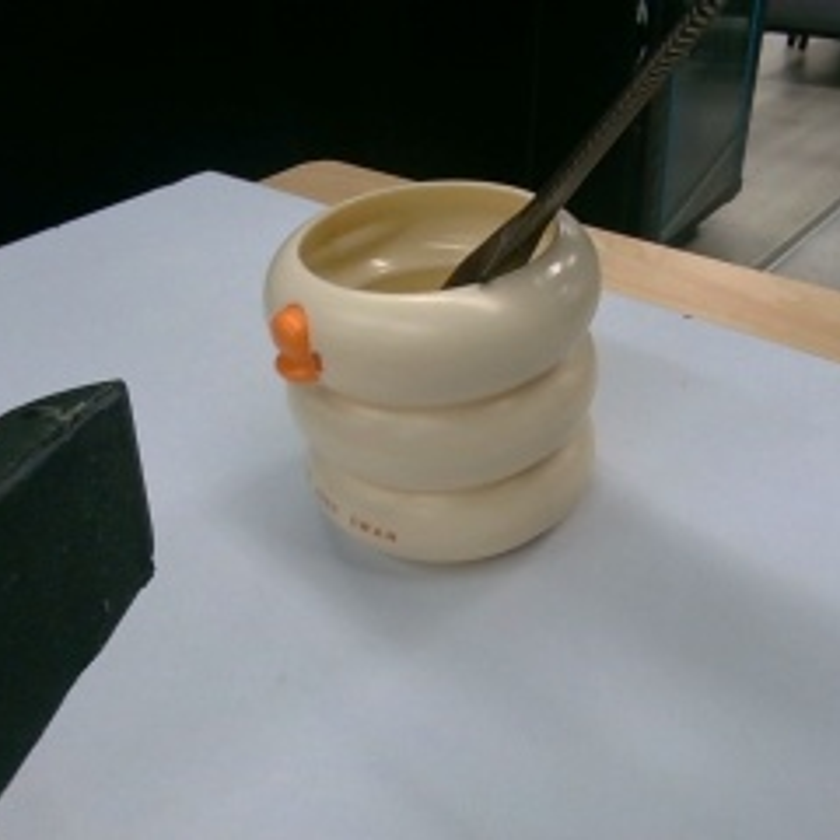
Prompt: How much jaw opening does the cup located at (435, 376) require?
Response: 9.8 cm

